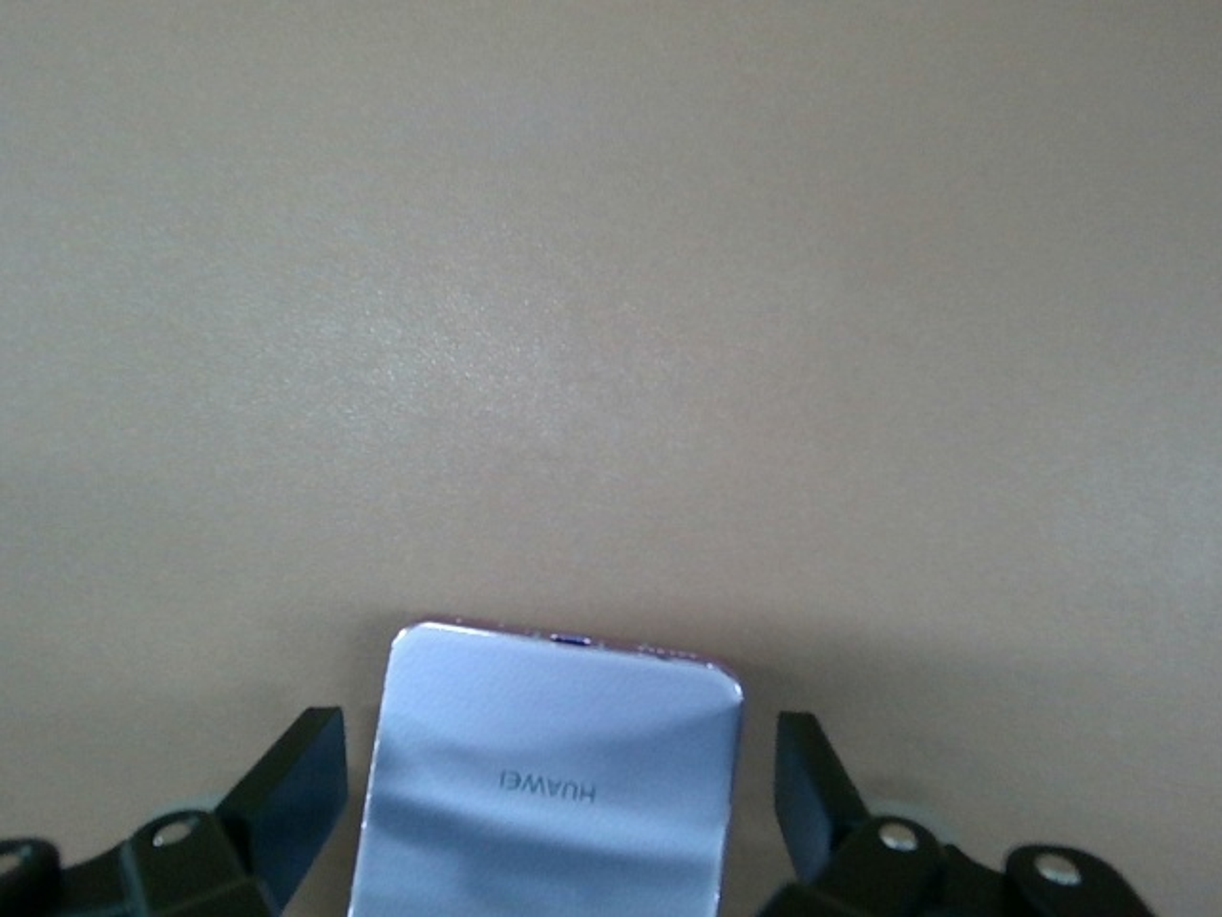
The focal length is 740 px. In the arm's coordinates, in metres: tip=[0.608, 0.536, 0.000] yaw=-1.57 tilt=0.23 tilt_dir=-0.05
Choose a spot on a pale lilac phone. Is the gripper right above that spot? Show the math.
Pale lilac phone: pixel (554, 784)
Where the gripper would land: (567, 730)
Gap right in the image ≈ -0.002 m
Gap up in the image ≈ -0.007 m
Image right, in the arm's axes = (cos(yaw), sin(yaw)) = (cos(-1.57), sin(-1.57)) = (0.001, -1.000)
Image up, in the arm's axes = (-sin(yaw), cos(yaw)) = (1.000, 0.001)
Move = gap right · image right + gap up · image up = -0.002 · (0.001, -1.000) + (-0.007) · (1.000, 0.001) = (-0.007, 0.002) m
New position = tip + move = (0.608, 0.536) + (-0.007, 0.002) = (0.601, 0.538) m
Distance to move = √((-0.007)² + 0.002²) = 0.007 m
Lined up (within 0.02 m)? 0.007 < 0.02, so yes
